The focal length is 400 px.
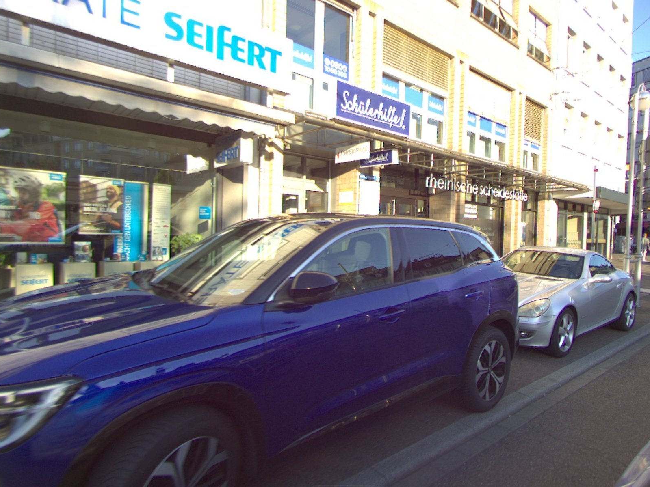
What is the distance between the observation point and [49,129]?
683cm

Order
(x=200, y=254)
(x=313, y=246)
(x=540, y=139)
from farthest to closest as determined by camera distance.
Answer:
1. (x=540, y=139)
2. (x=200, y=254)
3. (x=313, y=246)

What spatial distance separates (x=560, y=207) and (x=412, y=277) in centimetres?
1642

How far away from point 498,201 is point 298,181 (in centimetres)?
850

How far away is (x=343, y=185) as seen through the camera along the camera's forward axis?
9598 millimetres

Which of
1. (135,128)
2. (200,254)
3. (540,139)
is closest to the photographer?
(200,254)

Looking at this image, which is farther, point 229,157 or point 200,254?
point 229,157

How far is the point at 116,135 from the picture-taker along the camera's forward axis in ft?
23.9

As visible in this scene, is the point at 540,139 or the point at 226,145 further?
the point at 540,139

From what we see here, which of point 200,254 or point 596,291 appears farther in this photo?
point 596,291

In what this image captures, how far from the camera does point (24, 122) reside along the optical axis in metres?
6.46

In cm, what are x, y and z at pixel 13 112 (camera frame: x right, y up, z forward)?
(-449, 182, 598)

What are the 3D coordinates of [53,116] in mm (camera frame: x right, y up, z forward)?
(-3763, 1706, 5730)

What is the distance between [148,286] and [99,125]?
5090mm

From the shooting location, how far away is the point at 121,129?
22.3 ft

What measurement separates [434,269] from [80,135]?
6726 mm

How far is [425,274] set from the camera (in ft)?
12.5

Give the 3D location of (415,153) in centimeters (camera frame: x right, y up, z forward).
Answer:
(246, 236, 1083)

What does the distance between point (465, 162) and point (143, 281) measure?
29.8 feet

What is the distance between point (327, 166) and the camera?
9.84m

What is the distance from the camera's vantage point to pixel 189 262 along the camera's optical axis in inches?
124

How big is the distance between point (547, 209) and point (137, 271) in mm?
16267

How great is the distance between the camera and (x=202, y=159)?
8.46m
